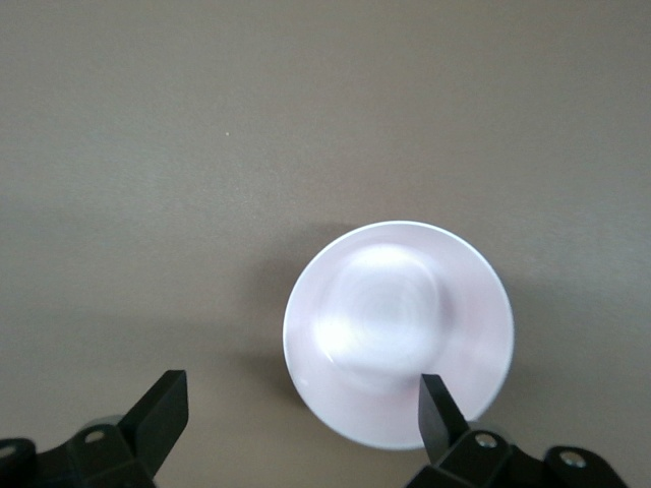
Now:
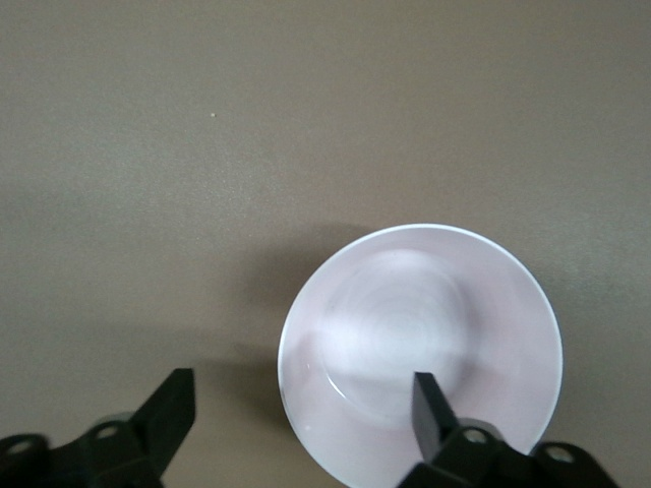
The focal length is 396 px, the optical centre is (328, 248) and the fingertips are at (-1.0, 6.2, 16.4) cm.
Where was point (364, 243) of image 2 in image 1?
[352, 237]
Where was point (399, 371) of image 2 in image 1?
[384, 349]
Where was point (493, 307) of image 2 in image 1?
[461, 294]
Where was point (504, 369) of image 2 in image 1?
[468, 350]
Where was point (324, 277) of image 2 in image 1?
[319, 267]
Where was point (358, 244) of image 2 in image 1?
[347, 238]
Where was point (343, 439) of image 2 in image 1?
[338, 401]
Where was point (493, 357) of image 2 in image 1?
[461, 339]
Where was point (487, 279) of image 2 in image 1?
[455, 268]
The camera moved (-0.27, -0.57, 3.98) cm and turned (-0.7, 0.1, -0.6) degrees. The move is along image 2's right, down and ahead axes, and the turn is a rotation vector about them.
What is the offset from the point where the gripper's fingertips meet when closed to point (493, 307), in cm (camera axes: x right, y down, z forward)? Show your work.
In image 1: (461, 294)
Lens distortion: small
With the camera's turn undone = (461, 294) rotated by (0.7, -0.1, 0.6) degrees = (460, 290)
Shift in x = 460 - 493 = -33 px
Pixels from centre = 460 - 328 = 132 px
Depth = (focal length * move right - pixels from centre * move ahead) / shift = (396 * (-0.27) - 132 * 3.98) / (-33) = (-106.92 - 525.36) / (-33) = -632.28 / (-33) = 19.2 cm
Right of the camera = (x - centre x) * depth / focal length = (493 - 328) * 19.2 / 396 = 8.0 cm
Down from the camera = (y - centre y) * depth / focal length = (307 - 248) * 19.2 / 396 = 2.9 cm
Offset = (right, down, depth) - fingertips = (8.0, 2.9, 19.2) - (-1.0, 6.2, 16.4) = (9.0, -3.3, 2.8) cm
Would the fingertips close on that exact spot? no
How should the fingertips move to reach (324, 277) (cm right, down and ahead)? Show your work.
In image 1: (319, 267)
Lens distortion: small
With the camera's turn undone = (319, 267) rotated by (0.7, -0.1, 0.6) degrees = (318, 262)
Shift in y = 262 - 277 = -15 px
Pixels from centre = 262 - 248 = 14 px
Depth = (focal length * move down - pixels from centre * move ahead) / shift = (396 * (-0.57) - 14 * 3.98) / (-15) = (-225.72 - 55.72) / (-15) = -281.44 / (-15) = 18.8 cm
Right of the camera = (x - centre x) * depth / focal length = (324 - 328) * 18.8 / 396 = -0.2 cm
Down from the camera = (y - centre y) * depth / focal length = (277 - 248) * 18.8 / 396 = 1.4 cm
Offset = (right, down, depth) - fingertips = (-0.2, 1.4, 18.8) - (-1.0, 6.2, 16.4) = (0.8, -4.8, 2.4) cm
Would the fingertips close on that exact spot? no
